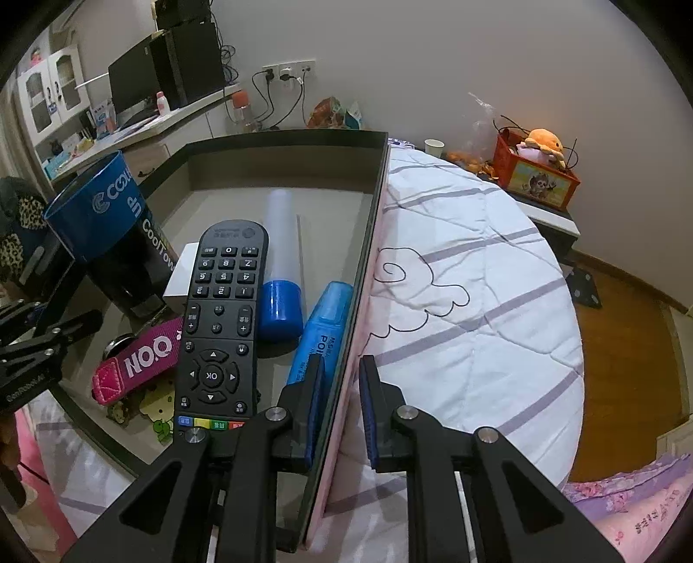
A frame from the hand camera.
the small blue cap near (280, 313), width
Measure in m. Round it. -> about 0.02 m
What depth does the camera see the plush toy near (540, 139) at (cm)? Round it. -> about 63 cm
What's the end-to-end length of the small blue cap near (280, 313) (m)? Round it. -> about 0.03 m
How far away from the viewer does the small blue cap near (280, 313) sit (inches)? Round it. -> about 5 in
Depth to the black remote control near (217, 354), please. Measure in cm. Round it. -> about 12 cm
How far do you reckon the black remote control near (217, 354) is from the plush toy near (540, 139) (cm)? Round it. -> about 110 cm
